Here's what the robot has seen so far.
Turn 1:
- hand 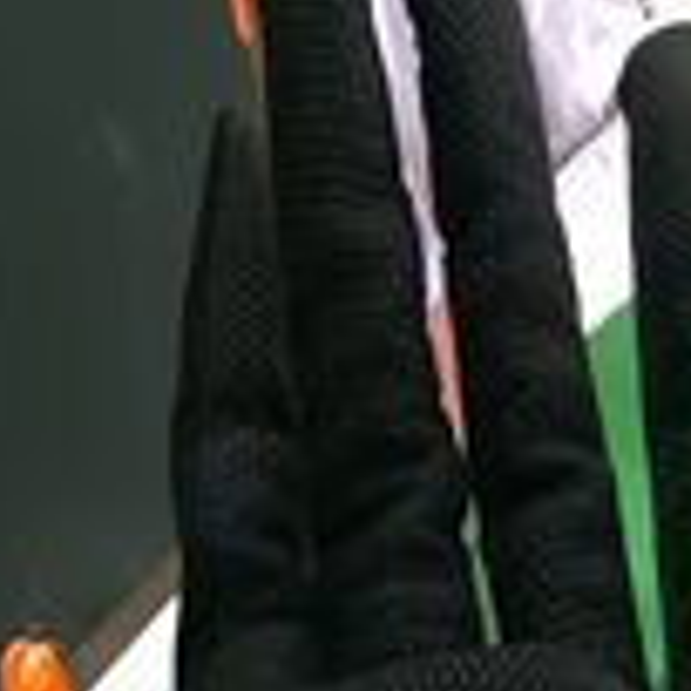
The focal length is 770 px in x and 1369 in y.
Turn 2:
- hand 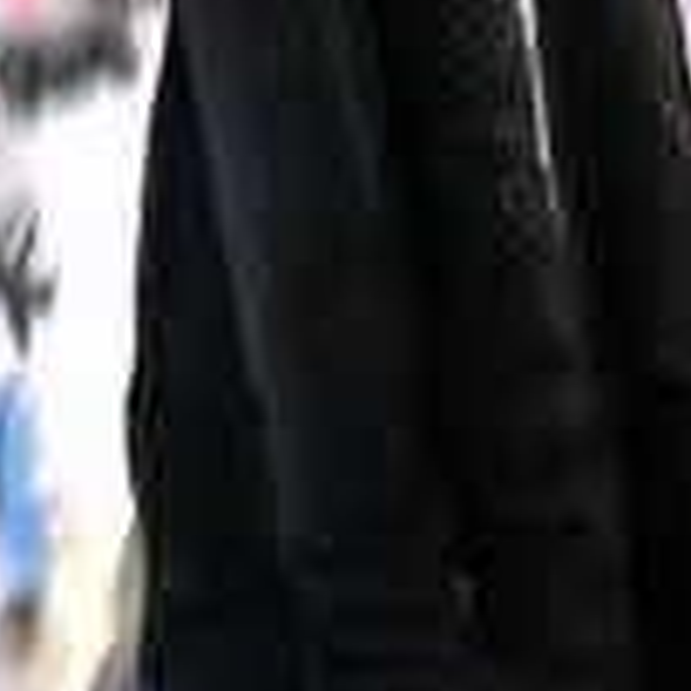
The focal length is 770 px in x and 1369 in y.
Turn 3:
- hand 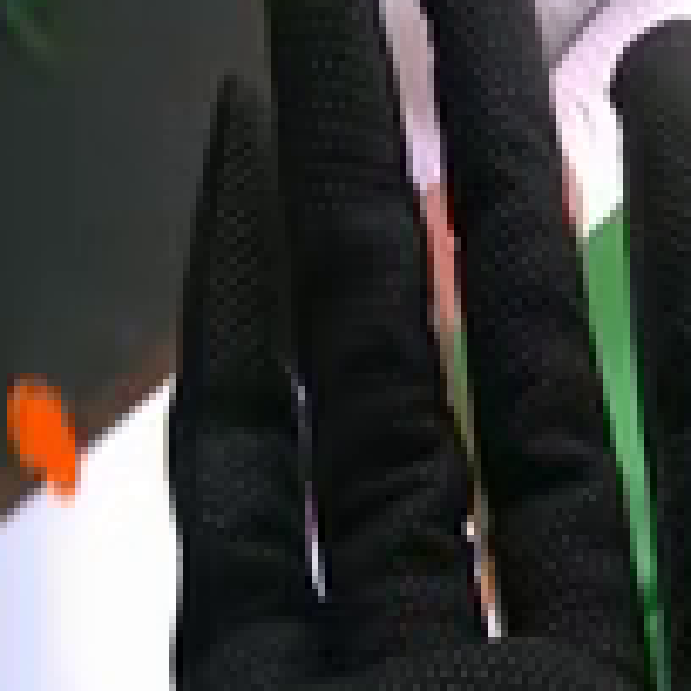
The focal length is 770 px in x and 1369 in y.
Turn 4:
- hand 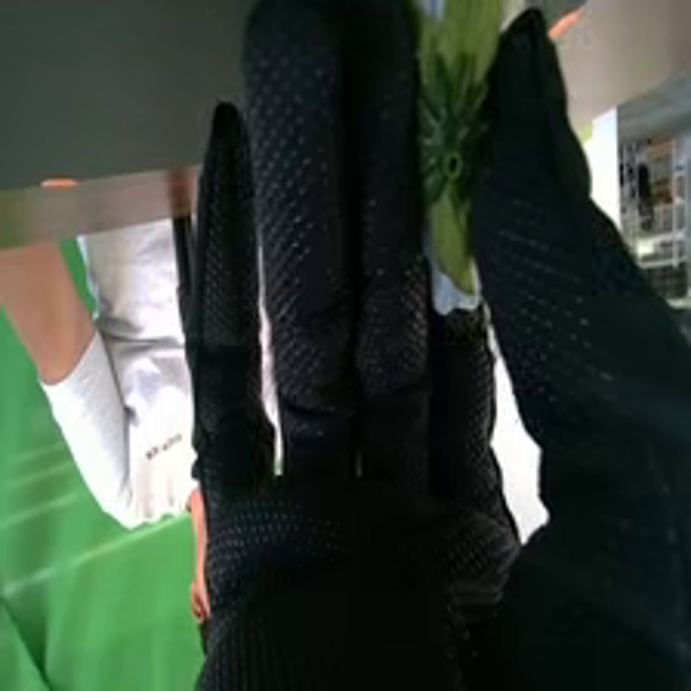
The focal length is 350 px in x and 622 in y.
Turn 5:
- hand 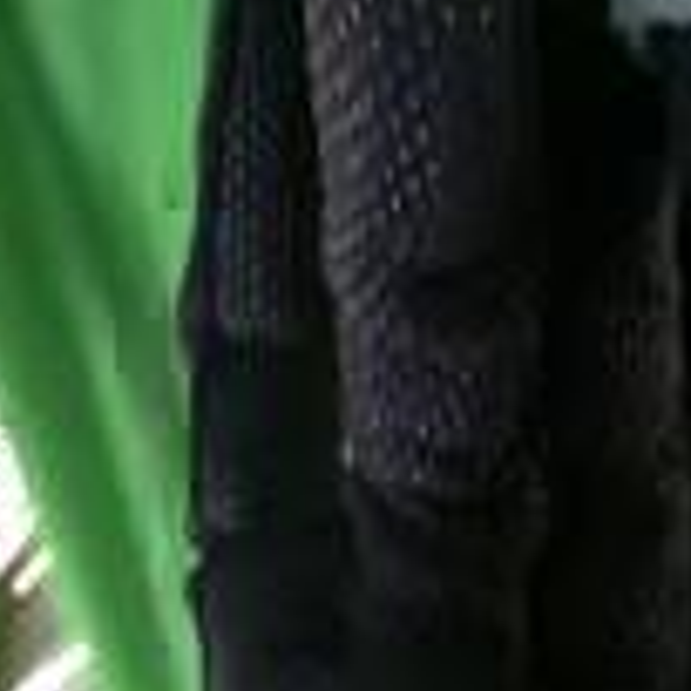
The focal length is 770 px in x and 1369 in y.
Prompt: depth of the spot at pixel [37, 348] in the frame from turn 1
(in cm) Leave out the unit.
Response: 24.6

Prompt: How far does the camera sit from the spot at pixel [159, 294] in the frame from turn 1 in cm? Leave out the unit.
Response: 30.1

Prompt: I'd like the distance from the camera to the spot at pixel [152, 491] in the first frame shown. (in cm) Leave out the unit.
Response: 27.6

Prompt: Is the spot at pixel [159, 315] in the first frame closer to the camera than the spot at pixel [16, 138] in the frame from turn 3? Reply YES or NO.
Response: NO.

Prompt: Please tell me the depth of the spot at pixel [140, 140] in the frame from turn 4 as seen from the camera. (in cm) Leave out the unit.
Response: 19.1

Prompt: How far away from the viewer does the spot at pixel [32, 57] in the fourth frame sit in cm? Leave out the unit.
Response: 12.7

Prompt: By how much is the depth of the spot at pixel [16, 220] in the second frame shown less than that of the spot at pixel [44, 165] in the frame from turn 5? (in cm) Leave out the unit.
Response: 119.1

